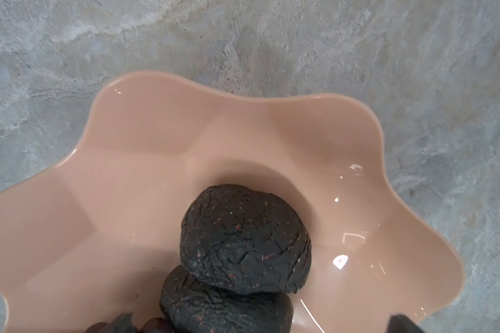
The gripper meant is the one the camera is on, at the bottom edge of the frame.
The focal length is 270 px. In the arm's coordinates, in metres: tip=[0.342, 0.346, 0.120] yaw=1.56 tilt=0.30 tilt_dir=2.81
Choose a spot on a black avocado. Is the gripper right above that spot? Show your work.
Black avocado: pixel (246, 242)
Spot straight below the gripper: (258, 264)
Gap right in the picture ≈ -0.006 m
Gap up in the picture ≈ 0.012 m
Picture right, in the arm's axes = (cos(yaw), sin(yaw)) = (cos(1.56), sin(1.56)) = (0.011, 1.000)
Picture up, in the arm's axes = (-sin(yaw), cos(yaw)) = (-1.000, 0.011)
Move = gap right × picture right + gap up × picture up = -0.006 × (0.011, 1.000) + 0.012 × (-1.000, 0.011) = (-0.012, -0.006) m
New position = tip + move = (0.342, 0.346) + (-0.012, -0.006) = (0.330, 0.340) m
Distance to move = √((-0.012)² + (-0.006)²) = 0.013 m
Lined up (within 0.02 m)? 0.013 < 0.02, so yes
